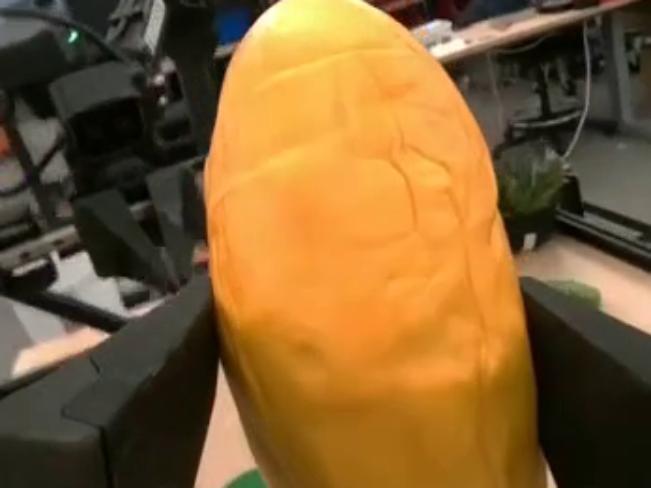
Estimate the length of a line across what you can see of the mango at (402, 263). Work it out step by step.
Actual size ≈ 4.6 cm
Edges: (214, 290), (507, 248)
Size in the image = √((507 − 214)² + (290 − 248)²) = 296 px
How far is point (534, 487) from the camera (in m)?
0.088
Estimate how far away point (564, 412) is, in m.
0.084
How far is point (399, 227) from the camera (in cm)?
8.5
